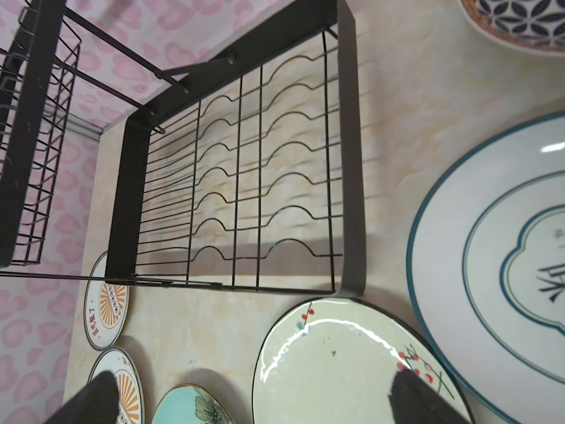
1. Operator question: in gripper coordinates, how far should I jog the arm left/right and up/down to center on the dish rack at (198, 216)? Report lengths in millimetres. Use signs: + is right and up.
(-85, -107)
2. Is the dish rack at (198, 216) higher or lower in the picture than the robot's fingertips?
higher
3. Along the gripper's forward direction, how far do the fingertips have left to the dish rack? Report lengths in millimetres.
341
